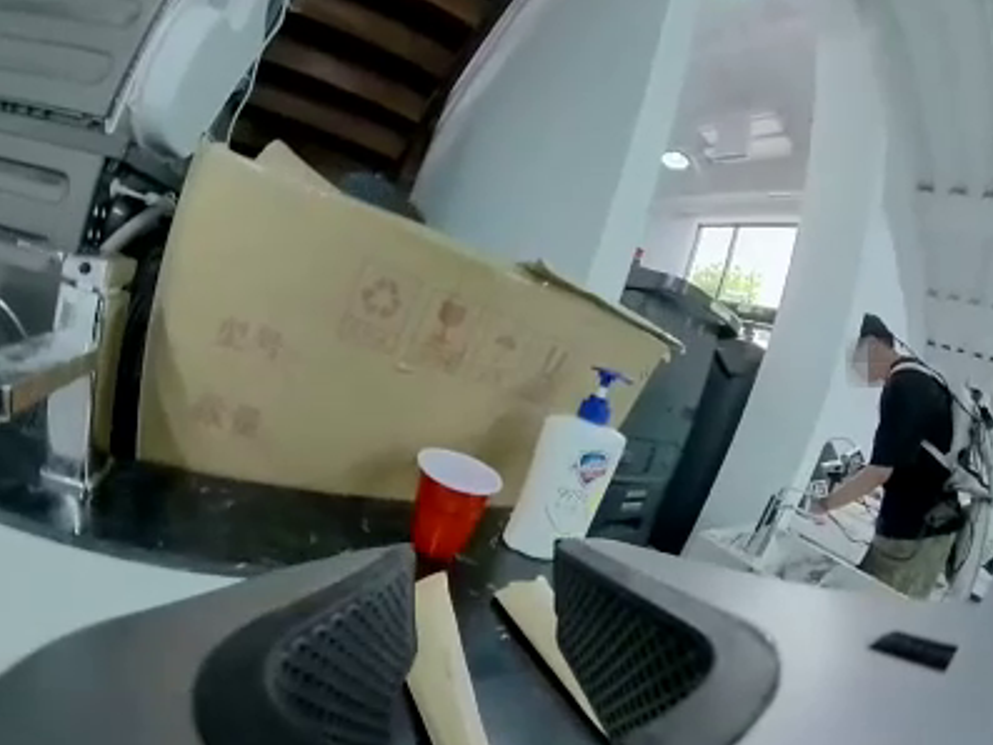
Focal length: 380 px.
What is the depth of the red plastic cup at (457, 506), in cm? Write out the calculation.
True size ≈ 5.6 cm
Endpoints: (417, 503), (484, 508)
Apparent size = √((484 − 417)² + (508 − 503)²) = 67 px
Distance = focal length × true size ÷ apparent size = 380 × 5.6 ÷ 67 = 31.8 cm
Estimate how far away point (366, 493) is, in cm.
36.0
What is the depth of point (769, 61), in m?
2.270
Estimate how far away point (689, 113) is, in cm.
364.1
